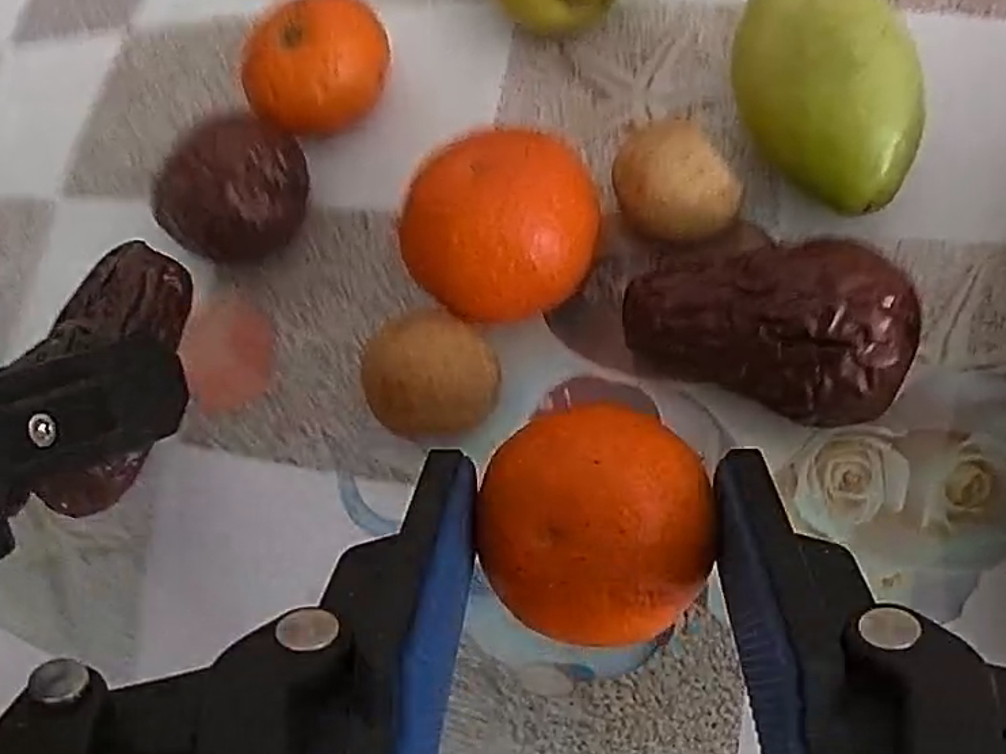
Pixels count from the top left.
### The dark brown fruit seen at x=811, y=330 — how wide is it in reality, in meters? Number only.
0.029

### The dark brown fruit seen at x=811, y=330 — how long is it, in meters? Number only.
0.054

### How far does the dark brown fruit seen at x=811, y=330 lie from the point of view of this shot, in meters? Number only.
0.135

